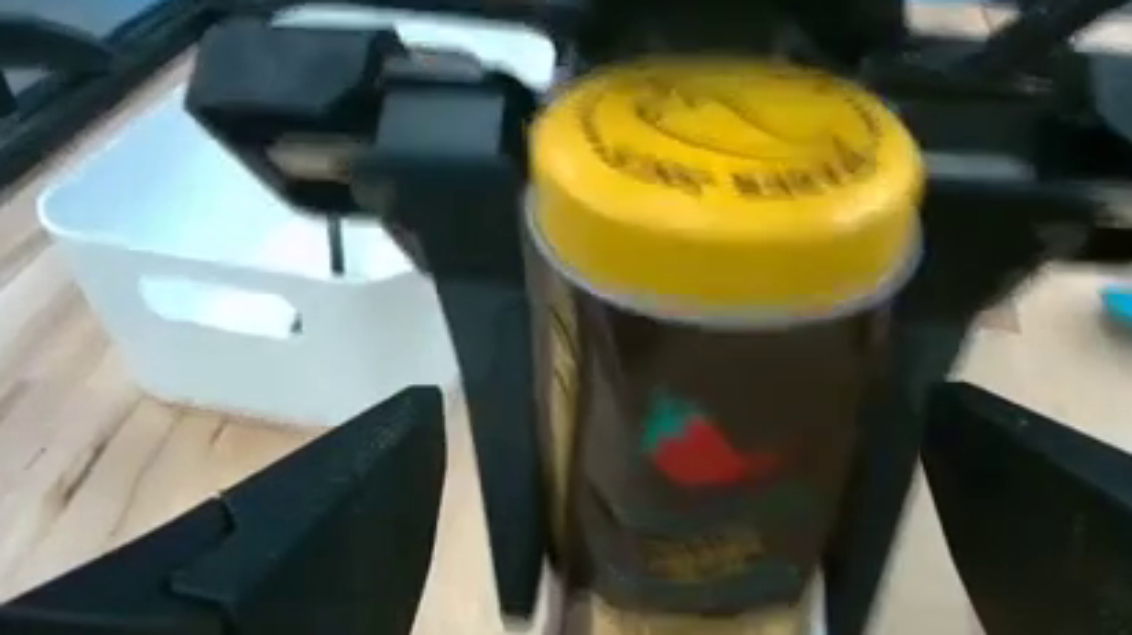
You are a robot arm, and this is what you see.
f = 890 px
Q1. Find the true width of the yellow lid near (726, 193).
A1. Roughly 4.6 cm.

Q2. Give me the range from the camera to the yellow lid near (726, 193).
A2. Roughly 9.7 cm.

